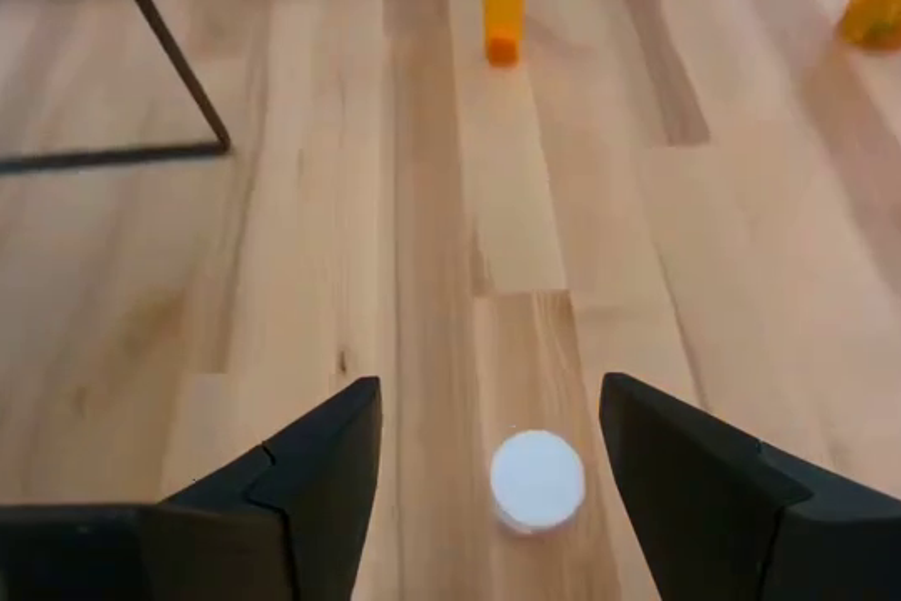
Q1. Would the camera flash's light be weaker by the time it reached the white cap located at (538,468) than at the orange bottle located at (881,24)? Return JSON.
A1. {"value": "no"}

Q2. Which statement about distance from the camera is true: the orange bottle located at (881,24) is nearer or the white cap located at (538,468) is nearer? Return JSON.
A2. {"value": "the white cap is nearer"}

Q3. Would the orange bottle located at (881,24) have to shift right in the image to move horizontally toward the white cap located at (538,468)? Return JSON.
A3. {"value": "no"}

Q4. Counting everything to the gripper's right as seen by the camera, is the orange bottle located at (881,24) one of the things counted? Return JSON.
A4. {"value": "yes"}

